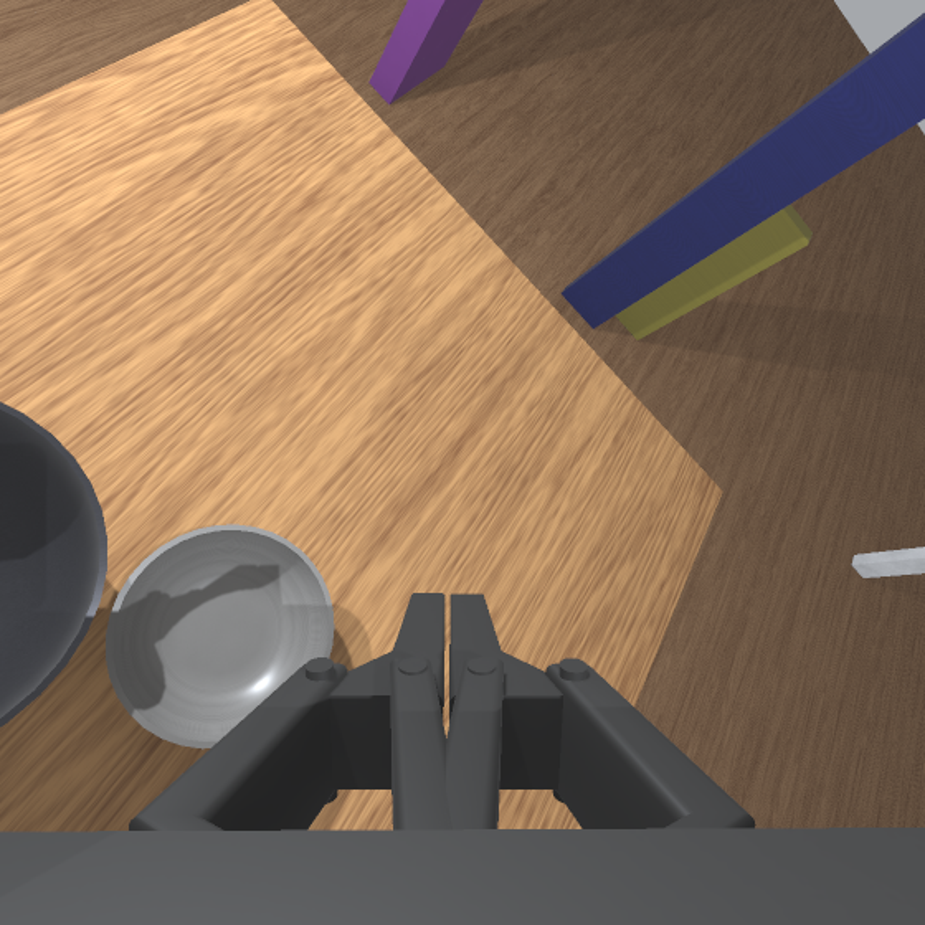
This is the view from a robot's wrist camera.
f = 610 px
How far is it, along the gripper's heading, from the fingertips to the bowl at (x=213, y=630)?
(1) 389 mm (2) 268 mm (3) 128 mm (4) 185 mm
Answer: 4
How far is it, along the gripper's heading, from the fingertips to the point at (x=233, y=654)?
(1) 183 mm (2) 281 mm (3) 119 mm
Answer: 1
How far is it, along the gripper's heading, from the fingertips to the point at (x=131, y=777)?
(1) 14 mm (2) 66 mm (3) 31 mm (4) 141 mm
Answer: 4
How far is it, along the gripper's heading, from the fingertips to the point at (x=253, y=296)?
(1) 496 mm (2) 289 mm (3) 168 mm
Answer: 2
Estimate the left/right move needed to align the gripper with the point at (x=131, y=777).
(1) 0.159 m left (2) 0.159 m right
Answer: 1
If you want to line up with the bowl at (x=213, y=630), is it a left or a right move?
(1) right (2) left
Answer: 2
